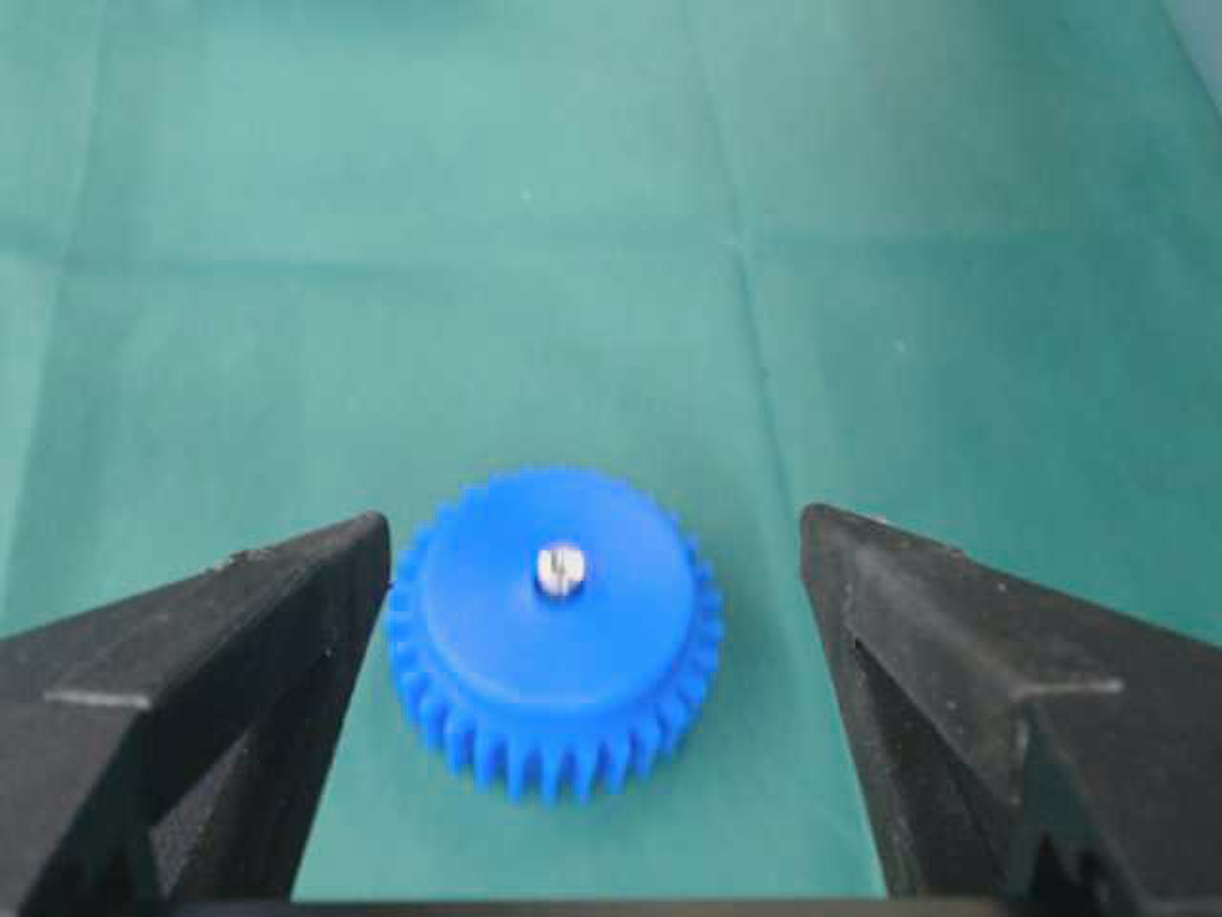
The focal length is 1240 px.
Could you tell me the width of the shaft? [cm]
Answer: 1.3 cm
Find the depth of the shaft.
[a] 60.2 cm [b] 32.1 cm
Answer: [b]
